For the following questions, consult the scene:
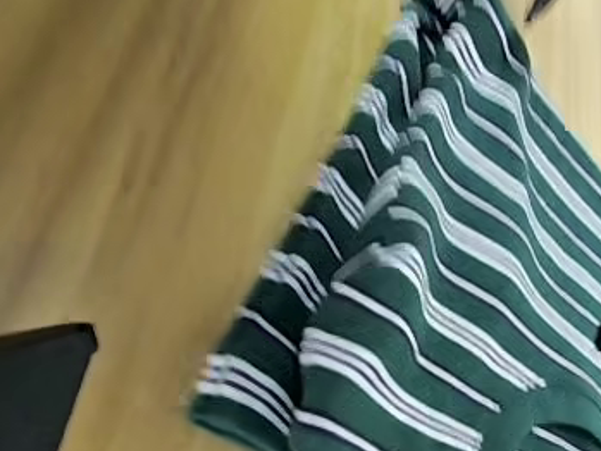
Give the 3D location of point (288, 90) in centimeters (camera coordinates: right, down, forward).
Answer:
(-0.5, -5.3, 21.9)

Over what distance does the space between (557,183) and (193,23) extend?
0.207 meters

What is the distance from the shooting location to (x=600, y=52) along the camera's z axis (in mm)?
386

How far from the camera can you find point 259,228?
0.622ft

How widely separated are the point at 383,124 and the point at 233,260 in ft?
0.311

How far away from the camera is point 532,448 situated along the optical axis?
0.209 m

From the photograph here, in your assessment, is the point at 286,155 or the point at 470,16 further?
the point at 470,16

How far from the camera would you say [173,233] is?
17.3 centimetres

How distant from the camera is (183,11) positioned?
203mm

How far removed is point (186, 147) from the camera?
0.188m

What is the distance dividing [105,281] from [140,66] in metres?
0.078

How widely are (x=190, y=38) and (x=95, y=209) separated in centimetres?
7.9

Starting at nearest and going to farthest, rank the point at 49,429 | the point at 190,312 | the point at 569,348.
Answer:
1. the point at 49,429
2. the point at 190,312
3. the point at 569,348

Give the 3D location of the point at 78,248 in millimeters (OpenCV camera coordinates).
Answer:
(-67, 7, 158)

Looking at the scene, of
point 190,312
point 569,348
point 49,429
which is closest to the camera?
point 49,429

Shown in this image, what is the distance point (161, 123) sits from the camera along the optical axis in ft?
0.610

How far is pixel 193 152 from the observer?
0.188m

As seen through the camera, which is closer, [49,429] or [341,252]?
[49,429]

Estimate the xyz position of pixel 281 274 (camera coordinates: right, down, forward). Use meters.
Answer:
(-0.007, 0.017, 0.180)

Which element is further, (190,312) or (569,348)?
(569,348)

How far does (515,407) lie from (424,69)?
157mm

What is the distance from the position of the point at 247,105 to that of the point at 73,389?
142 millimetres

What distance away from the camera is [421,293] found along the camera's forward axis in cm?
19.3
